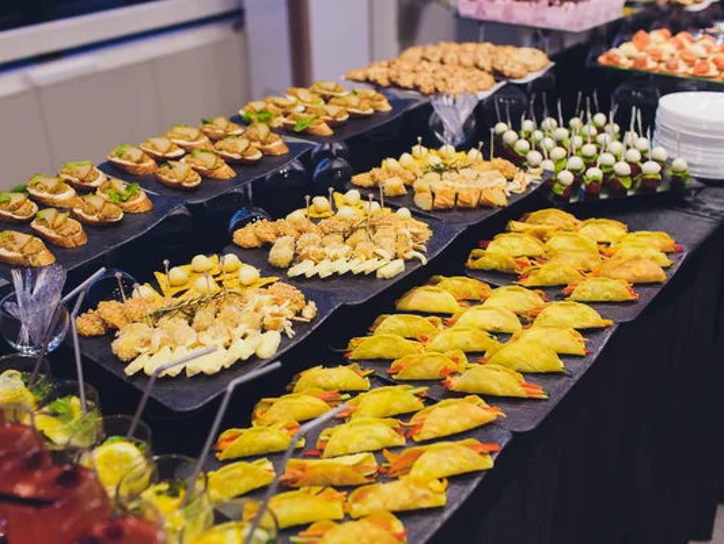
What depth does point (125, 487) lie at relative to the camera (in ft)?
4.45

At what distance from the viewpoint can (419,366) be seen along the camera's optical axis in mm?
2058

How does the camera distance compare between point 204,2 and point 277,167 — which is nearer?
point 277,167

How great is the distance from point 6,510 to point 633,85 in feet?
12.0

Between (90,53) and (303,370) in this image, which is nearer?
(303,370)

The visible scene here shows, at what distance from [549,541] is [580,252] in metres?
0.94

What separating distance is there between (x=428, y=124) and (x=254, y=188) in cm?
104

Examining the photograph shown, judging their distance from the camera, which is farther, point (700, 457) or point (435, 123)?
point (435, 123)

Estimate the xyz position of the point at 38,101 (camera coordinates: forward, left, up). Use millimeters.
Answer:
(5439, 2192, 1156)

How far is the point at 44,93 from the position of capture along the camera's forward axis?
5.46 meters

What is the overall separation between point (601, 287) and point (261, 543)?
1.47 metres

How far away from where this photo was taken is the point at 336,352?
226cm

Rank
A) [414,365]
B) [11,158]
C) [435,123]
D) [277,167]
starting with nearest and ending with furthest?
1. [414,365]
2. [277,167]
3. [435,123]
4. [11,158]

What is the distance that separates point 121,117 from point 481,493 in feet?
16.4

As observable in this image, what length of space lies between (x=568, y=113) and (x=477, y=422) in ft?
9.80

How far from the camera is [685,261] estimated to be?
8.77 ft

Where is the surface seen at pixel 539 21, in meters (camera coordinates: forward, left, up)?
(4.72, -1.04, 1.46)

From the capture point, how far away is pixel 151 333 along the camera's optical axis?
2019mm

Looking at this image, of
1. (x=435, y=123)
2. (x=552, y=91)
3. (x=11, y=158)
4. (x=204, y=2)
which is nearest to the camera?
(x=435, y=123)

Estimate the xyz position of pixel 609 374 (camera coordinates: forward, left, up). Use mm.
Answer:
(2279, -693, -288)

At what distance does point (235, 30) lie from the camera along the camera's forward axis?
22.6 ft

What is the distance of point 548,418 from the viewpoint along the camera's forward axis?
1957 mm

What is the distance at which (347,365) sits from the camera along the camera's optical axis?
2.19 m
